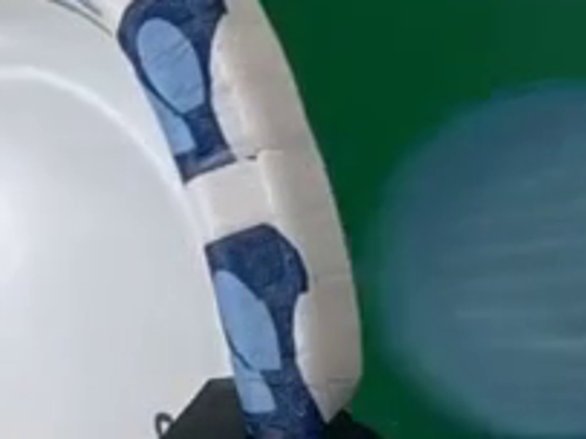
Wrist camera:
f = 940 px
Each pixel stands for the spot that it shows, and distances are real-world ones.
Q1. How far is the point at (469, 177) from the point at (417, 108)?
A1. Straight line: 2.6 inches.

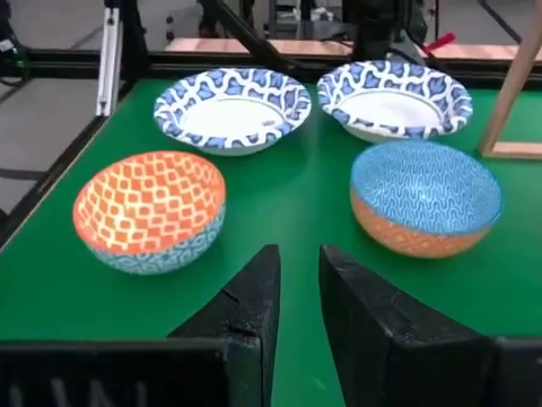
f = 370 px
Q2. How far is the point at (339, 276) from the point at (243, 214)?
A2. Straight line: 10.7 inches.

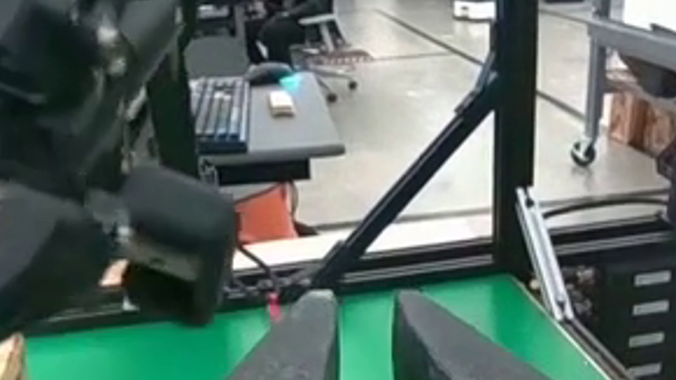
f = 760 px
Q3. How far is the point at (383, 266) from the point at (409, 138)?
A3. Straight line: 117.5 inches.

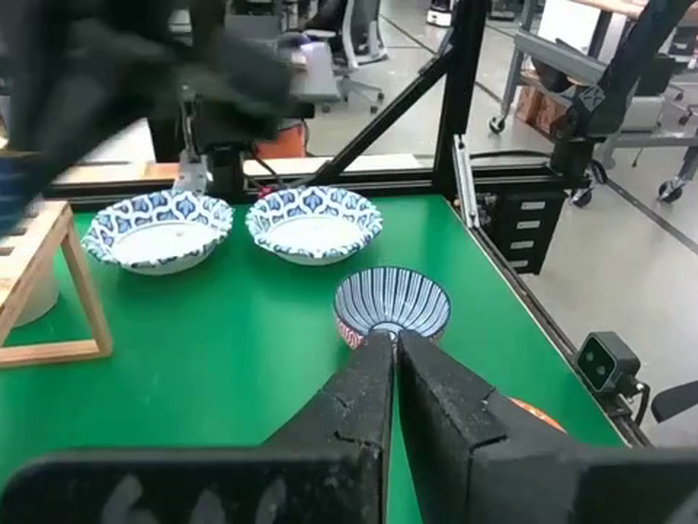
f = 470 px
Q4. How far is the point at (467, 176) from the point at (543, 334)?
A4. Straight line: 12.3 inches.

